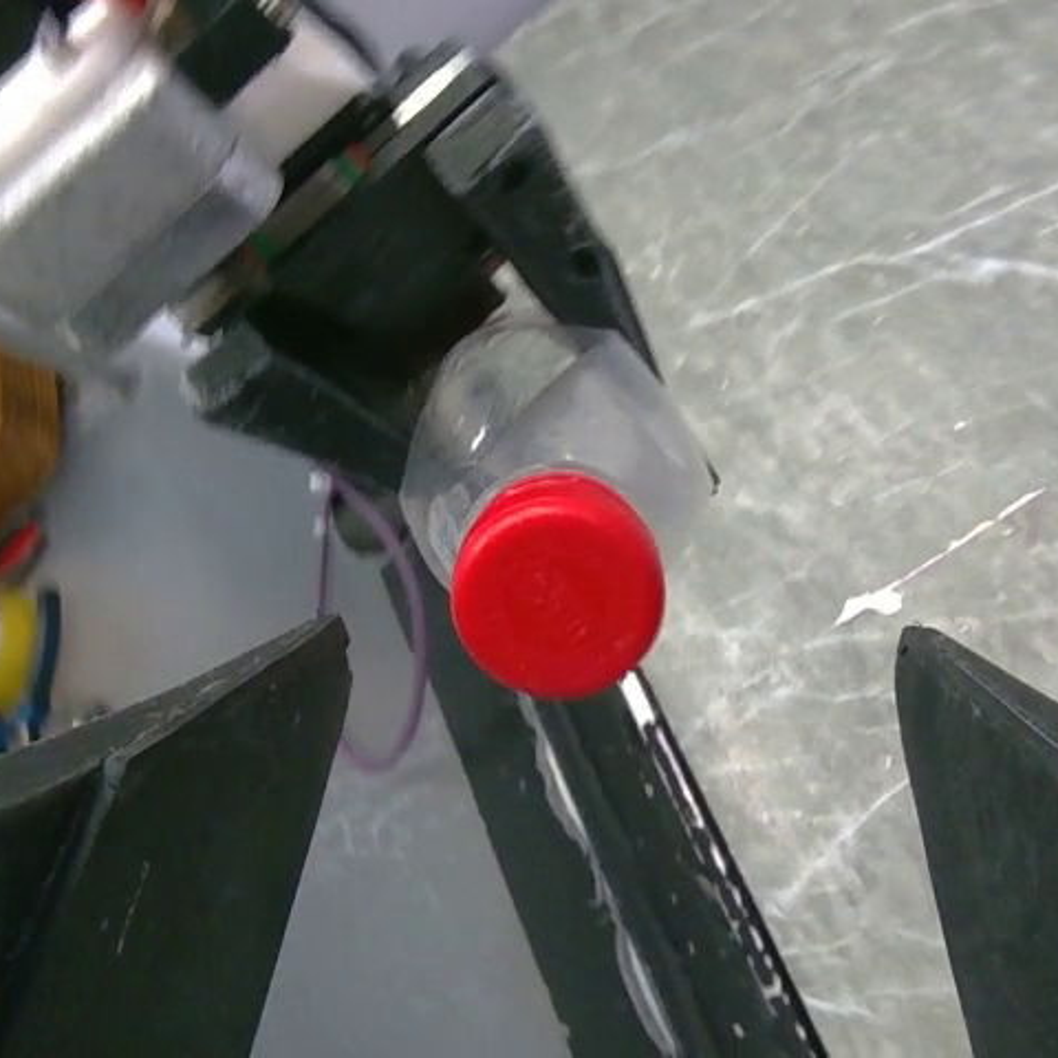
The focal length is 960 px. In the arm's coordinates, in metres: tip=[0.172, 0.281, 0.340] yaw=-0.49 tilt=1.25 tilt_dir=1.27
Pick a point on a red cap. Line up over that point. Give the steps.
Red cap: at (556, 585)
Going straight down, the gripper lands at: (617, 644)
Error right in the picture ≈ -0.001 m
Error up in the picture ≈ 0.005 m
Picture right, in the arm's axes = (cos(yaw), sin(yaw)) = (cos(-0.49), sin(-0.49)) = (0.882, -0.471)
Picture up, in the arm's axes = (-sin(yaw), cos(yaw)) = (0.471, 0.882)
Move = error right × picture right + error up × picture up = -0.001 × (0.882, -0.471) + 0.005 × (0.471, 0.882) = (0.001, 0.005) m
Goal = tip + move = (0.172, 0.281) + (0.001, 0.005) = (0.173, 0.286) m
Length of the move = √(0.001² + 0.005²) = 0.005 m
Already lined up (within 0.02 m)? 0.005 < 0.02, so yes
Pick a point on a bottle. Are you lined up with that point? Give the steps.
Bottle: at (556, 490)
Going straight down, the gripper lands at: (617, 644)
Error right in the picture ≈ 0.001 m
Error up in the picture ≈ 0.019 m
Picture right, in the arm's axes = (cos(yaw), sin(yaw)) = (cos(-0.49), sin(-0.49)) = (0.882, -0.471)
Picture up, in the arm's axes = (-sin(yaw), cos(yaw)) = (0.471, 0.882)
Move = error right × picture right + error up × picture up = 0.001 × (0.882, -0.471) + 0.019 × (0.471, 0.882) = (0.010, 0.016) m
Goal = tip + move = (0.172, 0.281) + (0.010, 0.016) = (0.182, 0.297) m
Length of the move = √(0.010² + 0.016²) = 0.019 m
Lined up (within 0.02 m)? 0.019 < 0.02, so yes
